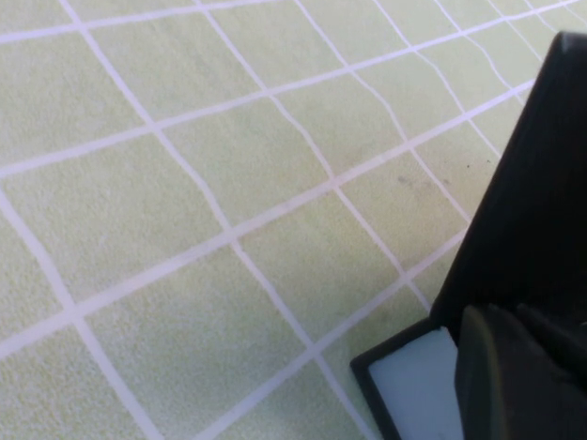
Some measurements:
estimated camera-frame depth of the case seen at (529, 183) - 112 millimeters
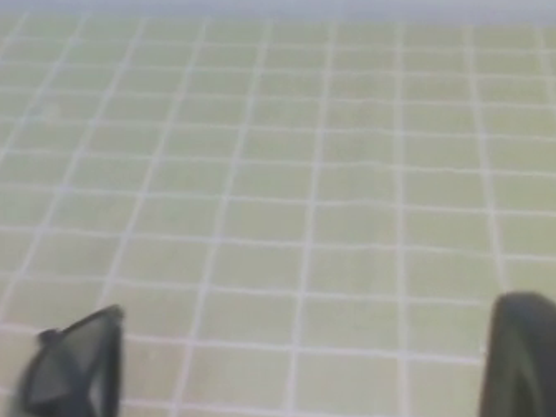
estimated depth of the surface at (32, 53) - 740 millimeters
